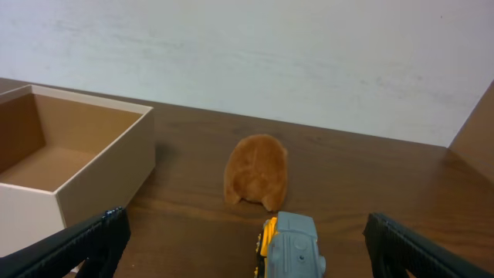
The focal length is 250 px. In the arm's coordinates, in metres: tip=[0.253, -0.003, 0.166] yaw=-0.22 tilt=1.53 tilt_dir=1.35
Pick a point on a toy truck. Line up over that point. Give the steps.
Toy truck: at (290, 259)
Where the gripper would land: below the picture
Error right in the picture ≈ 0.049 m
Error up in the picture ≈ 0.077 m
Picture right, in the arm's axes = (cos(yaw), sin(yaw)) = (cos(-0.22), sin(-0.22)) = (0.976, -0.218)
Picture up, in the arm's axes = (-sin(yaw), cos(yaw)) = (0.218, 0.976)
Move = error right × picture right + error up × picture up = 0.049 × (0.976, -0.218) + 0.077 × (0.218, 0.976) = (0.065, 0.064) m
Goal = tip + move = (0.253, -0.003) + (0.065, 0.064) = (0.318, 0.061) m
Distance to move = √(0.065² + 0.064²) = 0.091 m
Lined up before the move (within 0.02 m)? 0.091 ≥ 0.02, so no
